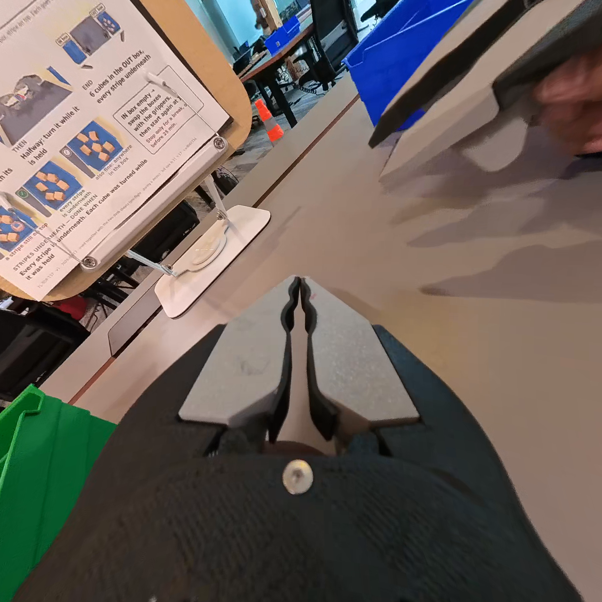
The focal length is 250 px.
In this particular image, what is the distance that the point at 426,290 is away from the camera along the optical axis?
0.636 ft

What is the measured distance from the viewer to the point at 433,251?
21.1cm

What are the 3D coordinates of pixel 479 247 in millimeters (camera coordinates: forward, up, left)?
(191, 41, -135)

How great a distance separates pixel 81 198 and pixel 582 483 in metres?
0.417

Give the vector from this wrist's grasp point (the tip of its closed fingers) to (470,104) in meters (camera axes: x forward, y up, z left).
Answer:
(-0.032, 0.079, -0.081)

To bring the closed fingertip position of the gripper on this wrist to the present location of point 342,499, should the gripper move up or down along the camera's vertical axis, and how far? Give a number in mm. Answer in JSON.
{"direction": "down", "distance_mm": 51}

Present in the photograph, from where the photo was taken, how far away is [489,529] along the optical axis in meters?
0.043

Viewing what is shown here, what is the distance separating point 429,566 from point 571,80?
19.5 centimetres

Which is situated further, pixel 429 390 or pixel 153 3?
pixel 153 3

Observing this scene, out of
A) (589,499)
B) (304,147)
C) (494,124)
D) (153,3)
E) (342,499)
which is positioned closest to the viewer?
(342,499)

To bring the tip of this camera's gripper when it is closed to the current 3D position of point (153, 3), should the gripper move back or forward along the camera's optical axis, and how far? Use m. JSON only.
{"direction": "forward", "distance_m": 0.102}

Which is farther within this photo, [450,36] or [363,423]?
[450,36]

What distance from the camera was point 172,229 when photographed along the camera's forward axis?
178.0cm

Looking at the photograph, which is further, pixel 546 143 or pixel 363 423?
pixel 546 143

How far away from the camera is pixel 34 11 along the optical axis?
0.731 feet

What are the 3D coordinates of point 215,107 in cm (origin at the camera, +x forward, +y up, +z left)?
(28.8, 22.1, 9.7)

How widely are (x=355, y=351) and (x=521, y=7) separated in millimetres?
199

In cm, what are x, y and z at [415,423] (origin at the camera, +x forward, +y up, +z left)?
(6.4, -3.1, -2.9)

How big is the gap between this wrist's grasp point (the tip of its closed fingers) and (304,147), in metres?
0.459

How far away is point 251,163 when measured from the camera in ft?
11.230

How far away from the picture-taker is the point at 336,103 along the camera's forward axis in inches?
22.33

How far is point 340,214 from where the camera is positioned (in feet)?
1.017

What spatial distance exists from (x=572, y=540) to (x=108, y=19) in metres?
0.489

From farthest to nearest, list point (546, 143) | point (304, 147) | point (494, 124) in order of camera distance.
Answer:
point (304, 147)
point (546, 143)
point (494, 124)

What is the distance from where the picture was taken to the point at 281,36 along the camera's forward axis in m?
2.288

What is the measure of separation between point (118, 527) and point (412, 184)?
32.2cm

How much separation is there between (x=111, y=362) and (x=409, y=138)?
482 millimetres
